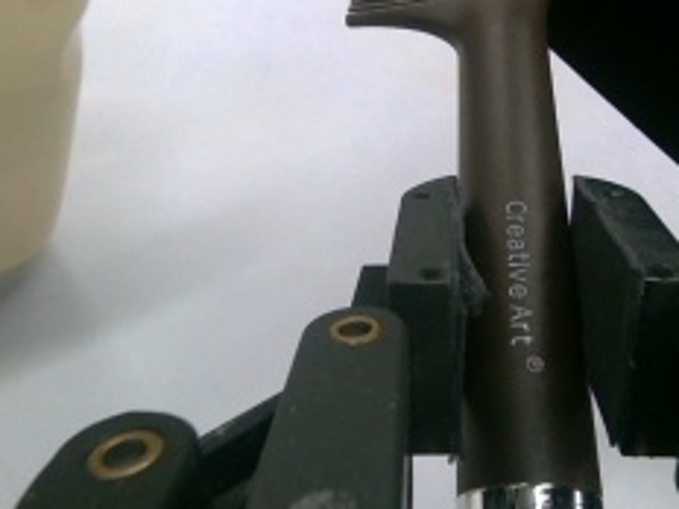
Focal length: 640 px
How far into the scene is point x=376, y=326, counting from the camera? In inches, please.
Depth: 2.8 inches.
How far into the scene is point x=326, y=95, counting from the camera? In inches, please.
Depth: 12.7 inches.
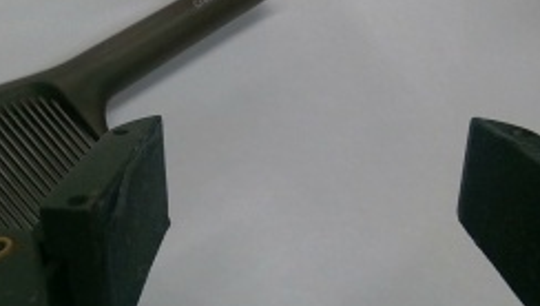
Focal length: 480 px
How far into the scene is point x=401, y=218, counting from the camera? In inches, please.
Depth: 8.3 inches.
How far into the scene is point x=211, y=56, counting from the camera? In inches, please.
Depth: 8.1 inches.
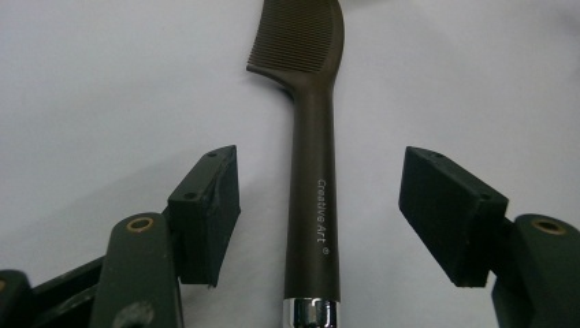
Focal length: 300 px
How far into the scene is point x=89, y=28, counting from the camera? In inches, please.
Depth: 5.5 inches.
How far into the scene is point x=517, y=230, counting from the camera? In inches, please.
Depth: 2.5 inches.
